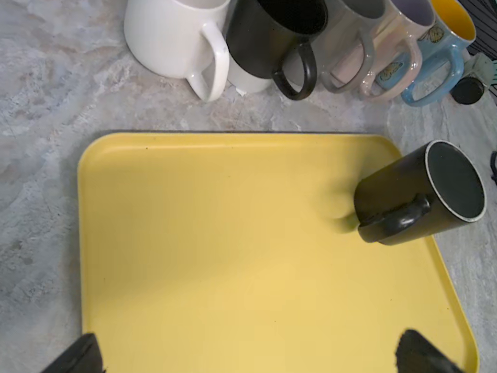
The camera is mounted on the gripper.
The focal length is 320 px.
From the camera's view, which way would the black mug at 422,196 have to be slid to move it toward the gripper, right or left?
left
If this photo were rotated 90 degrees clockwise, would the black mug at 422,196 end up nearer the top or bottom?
bottom
